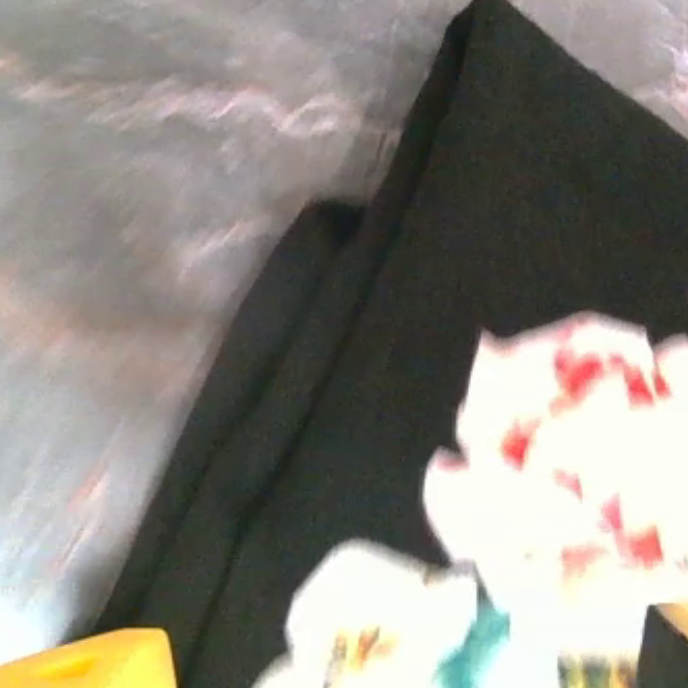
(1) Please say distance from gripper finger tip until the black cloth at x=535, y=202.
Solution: Roughly 6.7 cm
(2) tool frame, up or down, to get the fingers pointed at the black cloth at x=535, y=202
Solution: Up
